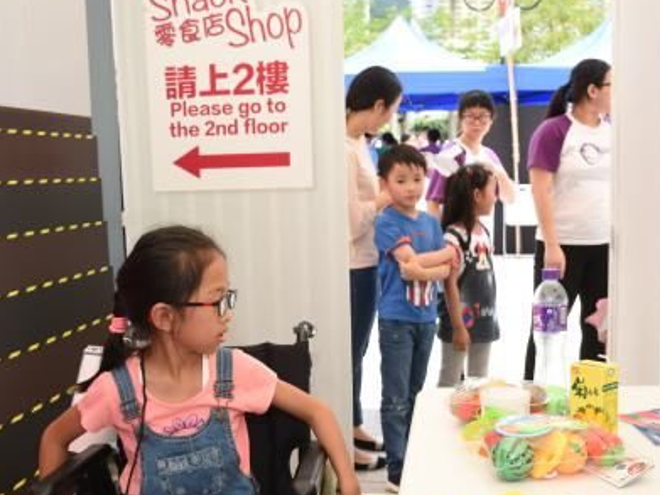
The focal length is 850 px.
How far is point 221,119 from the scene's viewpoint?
2.87 metres

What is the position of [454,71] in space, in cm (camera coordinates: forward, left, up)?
(841, -123, 172)

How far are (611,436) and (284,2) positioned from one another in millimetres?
1971

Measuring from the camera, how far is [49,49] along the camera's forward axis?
2.55 meters

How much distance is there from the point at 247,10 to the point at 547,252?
5.49 feet

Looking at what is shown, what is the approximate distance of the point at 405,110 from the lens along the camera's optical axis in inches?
368

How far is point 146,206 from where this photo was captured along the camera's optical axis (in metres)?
2.95

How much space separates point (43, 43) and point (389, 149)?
4.17 feet

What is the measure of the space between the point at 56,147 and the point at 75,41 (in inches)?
14.3

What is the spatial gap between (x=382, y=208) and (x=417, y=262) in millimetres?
411

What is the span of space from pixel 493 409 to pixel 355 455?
2.11 meters

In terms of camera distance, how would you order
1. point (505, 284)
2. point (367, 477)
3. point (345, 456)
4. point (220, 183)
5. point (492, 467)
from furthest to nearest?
point (505, 284), point (367, 477), point (220, 183), point (345, 456), point (492, 467)

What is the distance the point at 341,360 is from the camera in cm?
293

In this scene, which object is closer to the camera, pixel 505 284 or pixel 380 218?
pixel 380 218

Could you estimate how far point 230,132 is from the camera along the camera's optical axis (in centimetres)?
287

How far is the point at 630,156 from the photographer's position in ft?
10.3

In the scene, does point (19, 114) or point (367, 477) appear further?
point (367, 477)

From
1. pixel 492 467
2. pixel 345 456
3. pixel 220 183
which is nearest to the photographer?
pixel 492 467

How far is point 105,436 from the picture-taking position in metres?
1.77

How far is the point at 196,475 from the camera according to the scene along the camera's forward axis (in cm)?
172

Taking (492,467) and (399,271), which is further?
(399,271)

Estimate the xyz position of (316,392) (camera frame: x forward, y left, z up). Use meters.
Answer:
(2.95, 0.05, -0.51)

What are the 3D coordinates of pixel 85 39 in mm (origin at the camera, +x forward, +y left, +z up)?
(2751, 762, 647)
